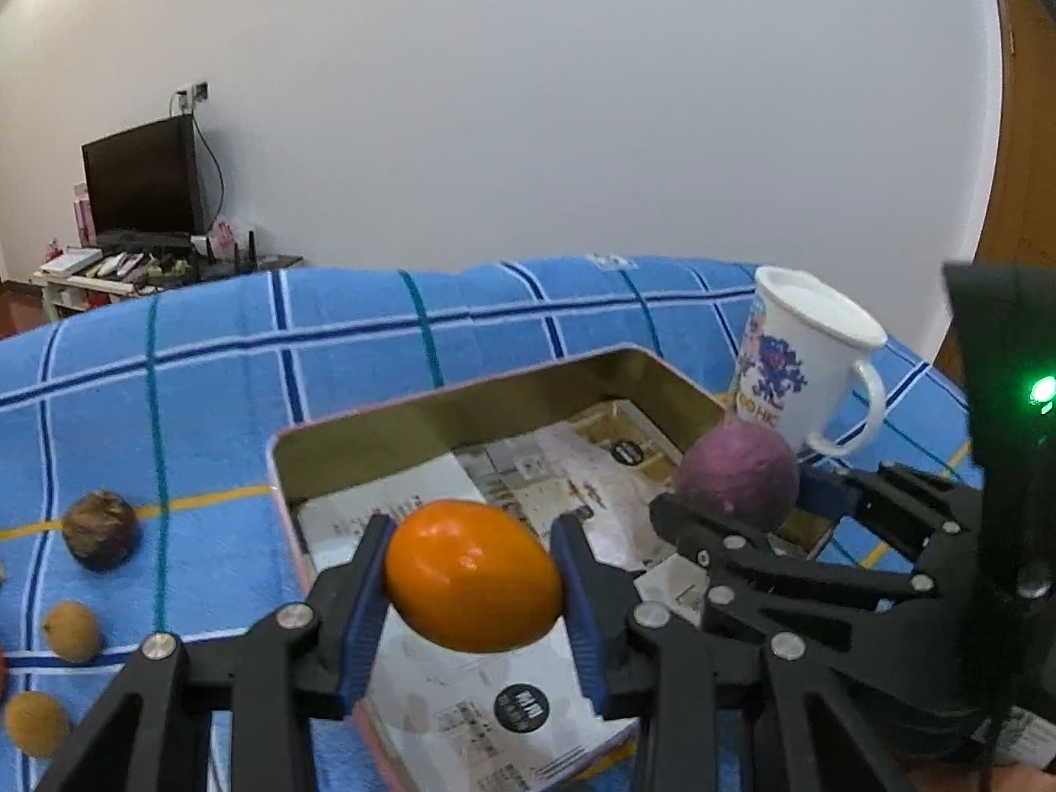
How much jaw opening does the small orange fruit at (x=471, y=579) require (m)?
Around 0.038 metres, I'd say.
What's the length of the vector from the purple fruit at (x=743, y=472) to the small orange fruit at (x=471, y=579) (m)?
I get 0.107 metres.
Next: the small orange fruit at (x=471, y=579) or the blue checked cloth at (x=162, y=400), which is closer to the camera?
That would be the small orange fruit.
Report the depth value at the purple fruit at (x=743, y=472). (in m)
Depth: 0.141 metres.
